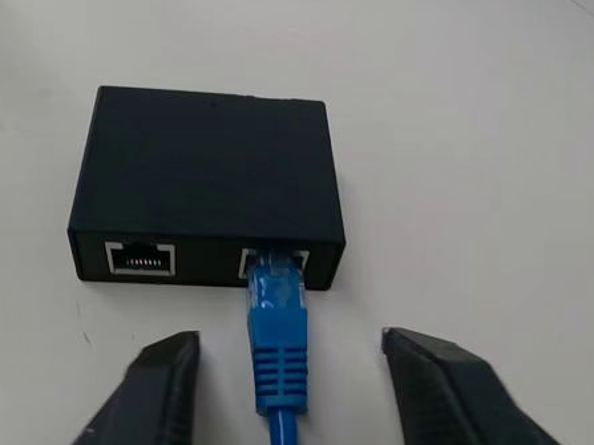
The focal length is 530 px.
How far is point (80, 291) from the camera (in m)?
0.121
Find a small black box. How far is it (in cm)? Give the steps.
Location: (197, 181)
Edges: (79, 183), (338, 192)
Span in pixels = sqrt((338 - 79)^2 + (192 - 183)^2) = 259 px
Physical span: about 5.7 cm
Distance from the camera = focal length * physical span / span in pixels = 530 * 5.7 / 259 = 11.7 cm
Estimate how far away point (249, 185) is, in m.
0.117
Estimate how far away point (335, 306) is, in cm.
12.5
